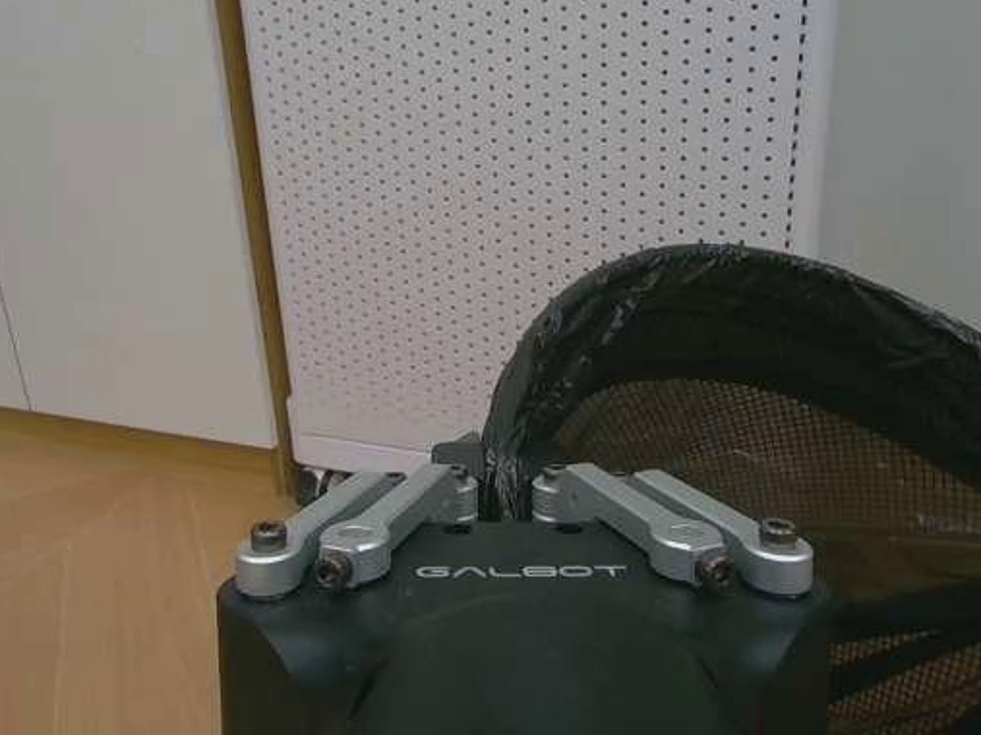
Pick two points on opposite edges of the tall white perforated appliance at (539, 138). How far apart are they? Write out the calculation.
Physical span ≈ 54.2 cm
Edges: (262, 138), (823, 138)
Apparent span = 823 - 262 = 561 px
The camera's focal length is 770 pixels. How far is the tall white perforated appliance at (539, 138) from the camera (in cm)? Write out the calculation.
Depth = focal length * physical span / apparent span = 770 * 54.2 / 561 = 74.4 cm
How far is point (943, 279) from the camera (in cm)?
102.1
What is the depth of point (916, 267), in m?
1.027
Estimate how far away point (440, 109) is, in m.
0.733
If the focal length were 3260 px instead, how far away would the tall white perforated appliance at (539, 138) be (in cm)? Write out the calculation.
Depth = focal length * physical span / apparent span = 3260 * 54.2 / 561 = 315.0 cm
